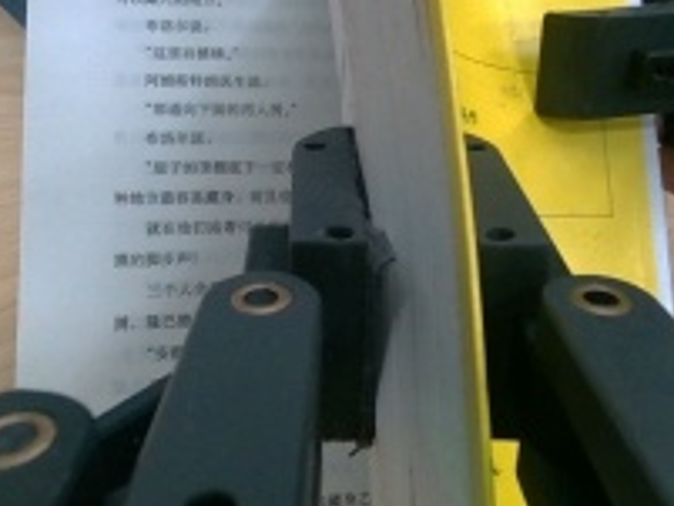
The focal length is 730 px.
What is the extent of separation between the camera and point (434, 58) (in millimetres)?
81

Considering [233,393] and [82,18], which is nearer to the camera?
[233,393]

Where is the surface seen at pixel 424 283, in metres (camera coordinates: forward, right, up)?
(0.083, 0.010, -0.003)

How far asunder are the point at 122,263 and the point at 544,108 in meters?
0.104

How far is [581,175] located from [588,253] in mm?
19

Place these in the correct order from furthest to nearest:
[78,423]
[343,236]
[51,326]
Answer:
[51,326] > [343,236] > [78,423]

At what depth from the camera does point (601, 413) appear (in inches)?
2.41

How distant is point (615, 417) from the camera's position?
6.0 cm

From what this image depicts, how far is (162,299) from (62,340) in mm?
20

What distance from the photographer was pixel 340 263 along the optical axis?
0.084m

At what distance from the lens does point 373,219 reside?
0.309ft

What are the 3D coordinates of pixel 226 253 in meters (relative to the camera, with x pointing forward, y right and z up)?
(0.150, -0.023, 0.000)

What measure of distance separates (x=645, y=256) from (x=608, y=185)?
0.019 meters

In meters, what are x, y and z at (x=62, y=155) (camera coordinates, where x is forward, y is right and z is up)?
(0.145, -0.055, 0.020)

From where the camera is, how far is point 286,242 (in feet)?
0.305

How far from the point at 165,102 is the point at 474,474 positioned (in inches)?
3.98

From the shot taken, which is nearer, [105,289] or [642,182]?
[105,289]

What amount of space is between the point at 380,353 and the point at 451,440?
0.59 inches

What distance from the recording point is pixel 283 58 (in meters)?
0.155

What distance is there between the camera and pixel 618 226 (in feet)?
0.583

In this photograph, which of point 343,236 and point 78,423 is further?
point 343,236

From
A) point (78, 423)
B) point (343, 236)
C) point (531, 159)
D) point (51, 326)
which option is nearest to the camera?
point (78, 423)

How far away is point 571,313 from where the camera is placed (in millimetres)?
74
